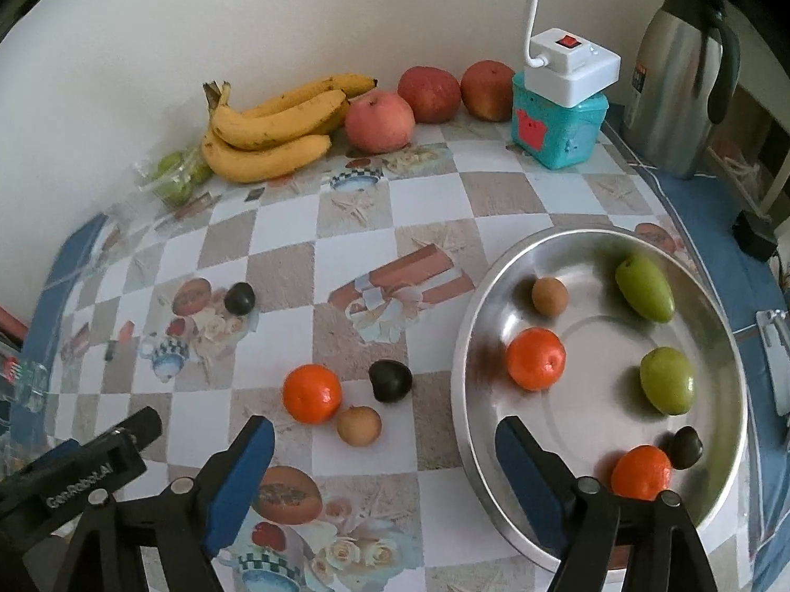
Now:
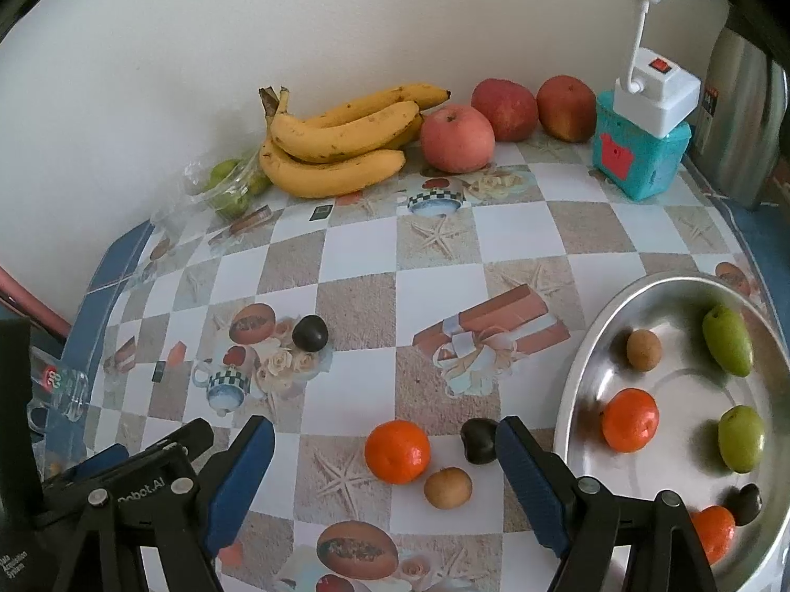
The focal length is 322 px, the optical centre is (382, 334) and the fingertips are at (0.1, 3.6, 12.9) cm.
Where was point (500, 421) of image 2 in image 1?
[407, 365]
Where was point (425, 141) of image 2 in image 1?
[348, 125]
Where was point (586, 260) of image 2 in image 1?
[494, 221]
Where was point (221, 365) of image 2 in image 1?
[164, 336]
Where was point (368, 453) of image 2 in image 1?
[285, 397]
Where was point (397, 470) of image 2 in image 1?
[308, 407]
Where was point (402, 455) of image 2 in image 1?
[312, 393]
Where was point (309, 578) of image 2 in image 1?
[245, 527]
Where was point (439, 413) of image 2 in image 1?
[352, 360]
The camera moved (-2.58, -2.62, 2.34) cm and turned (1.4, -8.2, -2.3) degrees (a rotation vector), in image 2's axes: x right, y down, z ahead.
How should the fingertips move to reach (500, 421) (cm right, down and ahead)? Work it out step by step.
Match in image 1: (407, 365)
Lens distortion: too large to triangulate
Depth ≈ 18.0 cm
Right of the camera ≈ 7.1 cm
Down from the camera ≈ 5.3 cm
Offset = (right, down, depth) - fingertips = (7.1, 5.3, 18.0) - (0.1, 3.6, 12.9) = (7.0, 1.7, 5.1) cm
Between the fingers? no
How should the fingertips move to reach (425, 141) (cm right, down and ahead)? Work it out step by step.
Match in image 1: (348, 125)
Lens distortion: too large to triangulate
Depth ≈ 26.0 cm
Right of the camera ≈ 4.0 cm
Down from the camera ≈ -18.0 cm
Offset = (right, down, depth) - fingertips = (4.0, -18.0, 26.0) - (0.1, 3.6, 12.9) = (3.9, -21.6, 13.1) cm
Between the fingers? no
